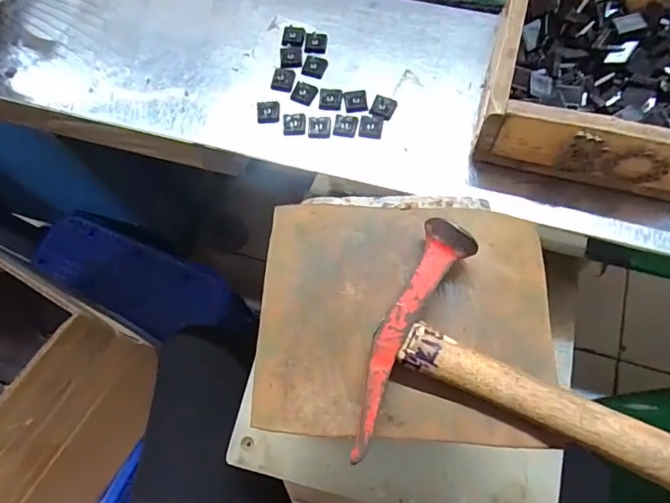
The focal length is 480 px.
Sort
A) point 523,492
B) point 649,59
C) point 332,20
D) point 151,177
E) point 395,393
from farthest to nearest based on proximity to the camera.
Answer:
point 151,177 > point 332,20 > point 523,492 > point 649,59 > point 395,393

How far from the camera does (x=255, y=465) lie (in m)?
0.42

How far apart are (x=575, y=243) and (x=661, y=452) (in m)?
0.26

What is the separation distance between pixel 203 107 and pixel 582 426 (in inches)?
14.54

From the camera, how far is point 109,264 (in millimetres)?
945

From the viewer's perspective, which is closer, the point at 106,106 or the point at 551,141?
the point at 551,141

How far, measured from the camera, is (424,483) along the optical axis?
41.1 cm

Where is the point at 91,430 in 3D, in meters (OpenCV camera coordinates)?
(-0.334, 0.245, 0.656)

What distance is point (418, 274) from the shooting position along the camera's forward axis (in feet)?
0.95

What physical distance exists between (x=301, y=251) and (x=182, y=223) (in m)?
0.77

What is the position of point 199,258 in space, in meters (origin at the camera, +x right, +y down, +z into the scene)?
(-0.292, 0.014, 1.037)

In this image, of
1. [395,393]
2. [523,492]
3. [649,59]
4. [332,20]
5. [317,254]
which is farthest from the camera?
[332,20]

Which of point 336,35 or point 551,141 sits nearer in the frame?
point 551,141

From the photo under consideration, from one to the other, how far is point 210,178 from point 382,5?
0.63 meters

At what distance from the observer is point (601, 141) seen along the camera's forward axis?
1.050 ft

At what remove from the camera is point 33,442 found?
570 mm

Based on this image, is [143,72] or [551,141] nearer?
[551,141]

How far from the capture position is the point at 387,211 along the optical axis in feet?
1.10

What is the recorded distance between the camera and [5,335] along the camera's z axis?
747 millimetres

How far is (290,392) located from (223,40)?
0.33 metres

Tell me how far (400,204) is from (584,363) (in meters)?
1.03

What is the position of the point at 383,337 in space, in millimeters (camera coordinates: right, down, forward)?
(28, 49, 276)

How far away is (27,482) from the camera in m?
0.59
